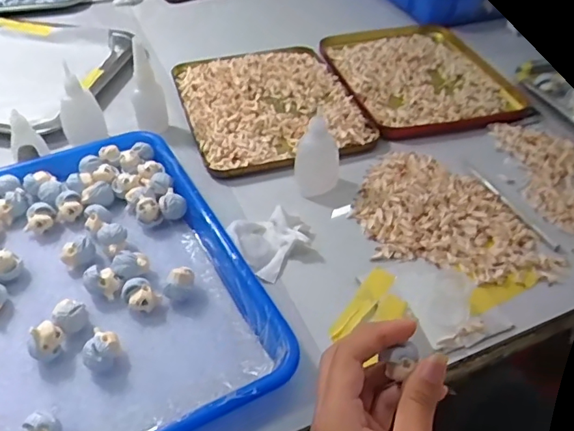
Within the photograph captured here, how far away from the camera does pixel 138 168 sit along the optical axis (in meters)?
0.495

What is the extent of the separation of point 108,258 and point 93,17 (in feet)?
1.855

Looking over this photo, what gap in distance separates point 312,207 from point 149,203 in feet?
0.507

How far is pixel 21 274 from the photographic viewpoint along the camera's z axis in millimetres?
423

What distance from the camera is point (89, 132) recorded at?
55.8 centimetres

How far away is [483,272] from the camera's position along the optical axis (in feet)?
1.440

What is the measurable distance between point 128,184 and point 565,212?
419mm

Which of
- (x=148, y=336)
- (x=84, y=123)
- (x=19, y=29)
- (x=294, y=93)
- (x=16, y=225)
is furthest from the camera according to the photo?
(x=19, y=29)

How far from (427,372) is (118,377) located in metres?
0.214

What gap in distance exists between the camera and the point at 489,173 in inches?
21.23

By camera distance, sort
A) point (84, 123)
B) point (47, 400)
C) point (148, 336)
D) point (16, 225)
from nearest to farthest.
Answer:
point (47, 400) < point (148, 336) < point (16, 225) < point (84, 123)

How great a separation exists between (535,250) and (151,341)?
338 mm

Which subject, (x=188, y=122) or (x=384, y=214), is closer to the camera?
(x=384, y=214)

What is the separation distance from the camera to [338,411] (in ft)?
0.850

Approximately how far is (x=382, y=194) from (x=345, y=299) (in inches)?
4.92

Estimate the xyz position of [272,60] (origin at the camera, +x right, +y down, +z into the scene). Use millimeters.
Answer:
(-19, -206, 677)

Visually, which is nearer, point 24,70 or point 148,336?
point 148,336

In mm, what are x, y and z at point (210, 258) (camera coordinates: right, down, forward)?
(-65, 36, 436)

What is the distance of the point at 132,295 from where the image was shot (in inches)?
15.51

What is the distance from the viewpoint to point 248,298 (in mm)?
394

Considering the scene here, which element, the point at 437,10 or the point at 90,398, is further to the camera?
the point at 437,10

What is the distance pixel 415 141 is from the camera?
573mm

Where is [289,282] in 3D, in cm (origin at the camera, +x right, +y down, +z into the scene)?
(0.2, 5.7, 43.2)
